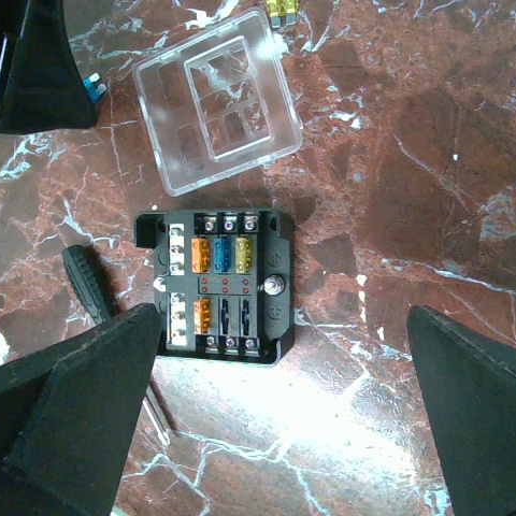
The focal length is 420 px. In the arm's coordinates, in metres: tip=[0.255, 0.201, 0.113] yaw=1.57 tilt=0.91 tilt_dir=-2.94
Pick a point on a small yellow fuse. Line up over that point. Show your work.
Small yellow fuse: pixel (200, 244)
Going straight down, the gripper lands at: (321, 293)
Gap right in the image: about -0.062 m
Gap up in the image: about 0.028 m
Image right, in the arm's axes = (cos(yaw), sin(yaw)) = (cos(1.57), sin(1.57)) = (0.001, 1.000)
Image up, in the arm's axes = (-sin(yaw), cos(yaw)) = (-1.000, 0.001)
Move = gap right * image right + gap up * image up = -0.062 * (0.001, 1.000) + 0.028 * (-1.000, 0.001) = (-0.028, -0.062) m
Goal = tip + move = (0.255, 0.201) + (-0.028, -0.062) = (0.227, 0.139) m
Length of the move = sqrt((-0.028)^2 + (-0.062)^2) = 0.068 m
Already lined up (within 0.02 m)? 0.068 >= 0.02, so no
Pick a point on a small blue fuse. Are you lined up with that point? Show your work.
Small blue fuse: pixel (221, 242)
Going straight down, the gripper lands at: (321, 293)
Gap right in the image: about -0.049 m
Gap up in the image: about 0.029 m
Image right, in the arm's axes = (cos(yaw), sin(yaw)) = (cos(1.57), sin(1.57)) = (0.001, 1.000)
Image up, in the arm's axes = (-sin(yaw), cos(yaw)) = (-1.000, 0.001)
Move = gap right * image right + gap up * image up = -0.049 * (0.001, 1.000) + 0.029 * (-1.000, 0.001) = (-0.029, -0.049) m
Goal = tip + move = (0.255, 0.201) + (-0.029, -0.049) = (0.226, 0.152) m
Length of the move = sqrt((-0.029)^2 + (-0.049)^2) = 0.057 m
Lined up (within 0.02 m)? 0.057 >= 0.02, so no
